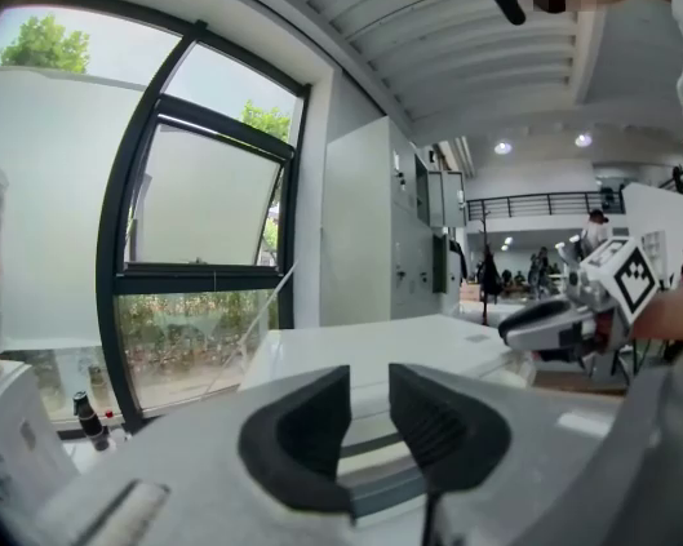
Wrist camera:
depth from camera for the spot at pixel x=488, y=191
521.3cm
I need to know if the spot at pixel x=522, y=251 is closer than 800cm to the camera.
Yes
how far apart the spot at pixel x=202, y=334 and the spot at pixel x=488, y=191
776.3cm
